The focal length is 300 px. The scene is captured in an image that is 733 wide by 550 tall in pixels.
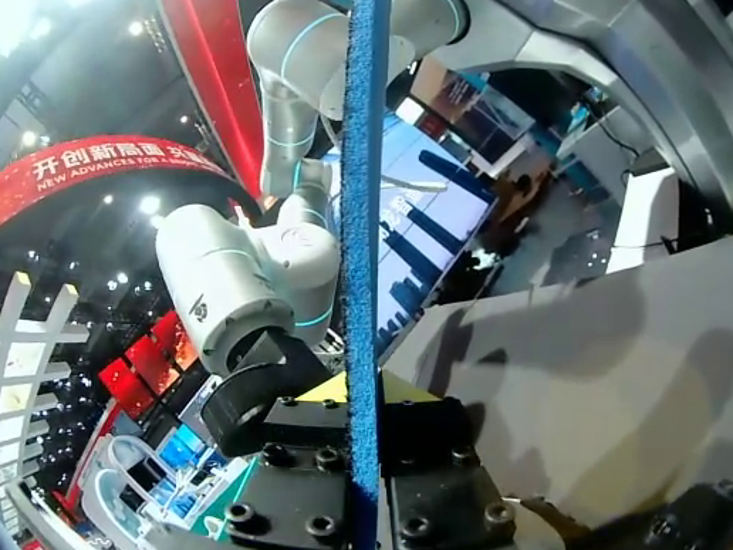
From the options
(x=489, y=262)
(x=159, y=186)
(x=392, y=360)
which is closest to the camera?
(x=392, y=360)

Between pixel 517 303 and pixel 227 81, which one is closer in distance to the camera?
pixel 517 303

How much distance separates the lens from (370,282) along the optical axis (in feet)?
0.199

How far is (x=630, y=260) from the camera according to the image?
1.625 feet

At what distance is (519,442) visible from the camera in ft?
0.792

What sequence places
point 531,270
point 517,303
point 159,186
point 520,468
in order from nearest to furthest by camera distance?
point 520,468 < point 517,303 < point 531,270 < point 159,186

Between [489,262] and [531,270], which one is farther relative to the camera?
[489,262]

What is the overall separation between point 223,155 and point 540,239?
17.967 ft

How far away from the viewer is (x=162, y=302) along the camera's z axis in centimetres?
595.0

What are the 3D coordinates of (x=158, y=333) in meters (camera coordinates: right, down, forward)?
(-4.880, 1.408, 5.734)

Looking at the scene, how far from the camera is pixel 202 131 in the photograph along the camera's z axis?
14.725 ft

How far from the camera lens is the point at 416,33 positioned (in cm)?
30.3

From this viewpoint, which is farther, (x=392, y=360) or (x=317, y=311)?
(x=392, y=360)

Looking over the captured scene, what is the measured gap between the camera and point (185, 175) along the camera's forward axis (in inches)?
172.32

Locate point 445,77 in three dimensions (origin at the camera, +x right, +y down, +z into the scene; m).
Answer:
(1.430, -3.664, 4.584)

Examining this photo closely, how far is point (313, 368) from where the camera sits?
0.678 ft

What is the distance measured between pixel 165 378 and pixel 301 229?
7.273m

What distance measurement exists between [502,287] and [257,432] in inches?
101.95

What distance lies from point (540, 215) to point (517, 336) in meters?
2.871

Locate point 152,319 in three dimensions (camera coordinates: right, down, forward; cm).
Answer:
(-505.0, 108.9, 574.7)

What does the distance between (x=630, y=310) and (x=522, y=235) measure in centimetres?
295.8

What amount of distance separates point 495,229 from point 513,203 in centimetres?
40.6

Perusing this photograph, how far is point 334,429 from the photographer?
0.074 m
